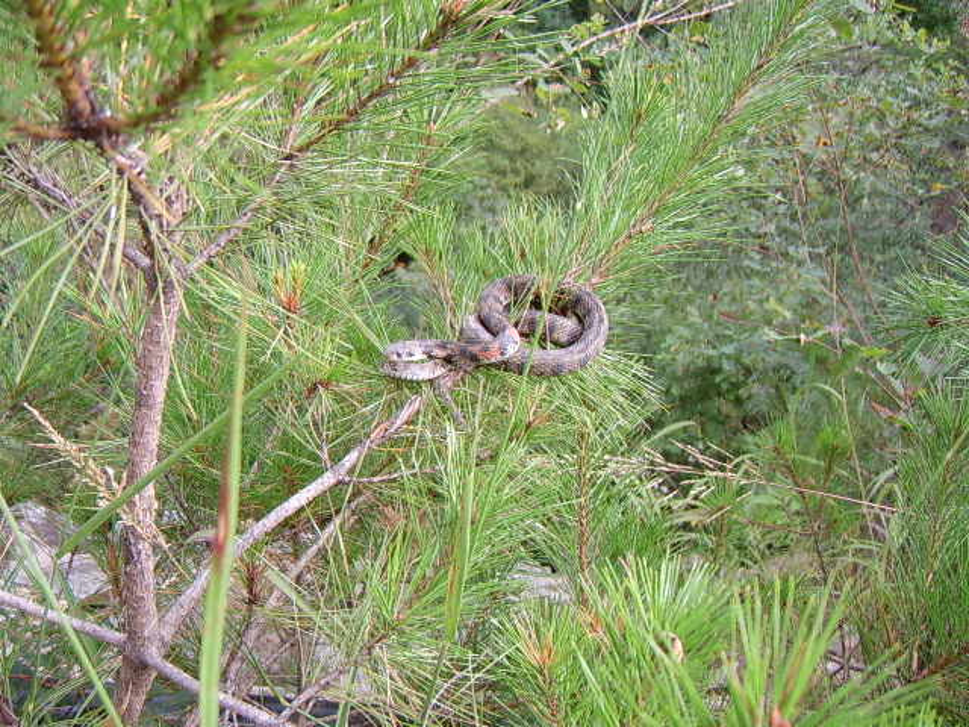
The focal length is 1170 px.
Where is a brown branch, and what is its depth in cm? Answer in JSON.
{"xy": [285, 514], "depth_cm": 79.9}
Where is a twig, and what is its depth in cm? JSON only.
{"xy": [323, 134], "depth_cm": 71.5}
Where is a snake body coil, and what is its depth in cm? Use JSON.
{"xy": [503, 336], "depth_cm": 92.2}
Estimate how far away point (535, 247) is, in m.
1.032
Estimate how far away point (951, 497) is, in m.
0.904
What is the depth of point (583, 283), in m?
1.015
